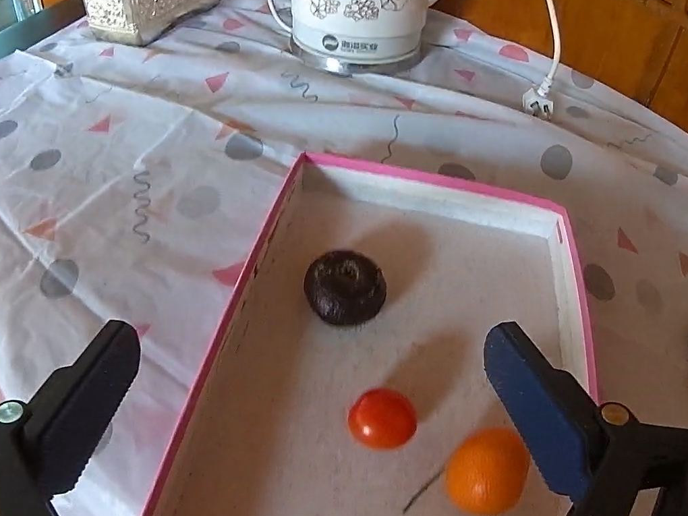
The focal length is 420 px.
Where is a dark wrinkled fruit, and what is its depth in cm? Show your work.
Position in the image: (342, 284)
Opposite edges: (303, 288), (386, 288)
Size in pixels = 386 − 303 = 83 px
Real size ≈ 4.1 cm
Distance from the camera = focal length × real size / size in pixels = 420 × 4.1 / 83 = 20.7 cm
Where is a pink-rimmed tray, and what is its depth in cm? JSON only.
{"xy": [267, 506], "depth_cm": 14.3}
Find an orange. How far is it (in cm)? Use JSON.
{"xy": [488, 467], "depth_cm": 12.7}
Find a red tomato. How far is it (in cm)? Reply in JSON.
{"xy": [383, 415], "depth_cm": 15.6}
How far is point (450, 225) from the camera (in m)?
0.26
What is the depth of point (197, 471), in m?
0.15
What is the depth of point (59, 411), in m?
0.06
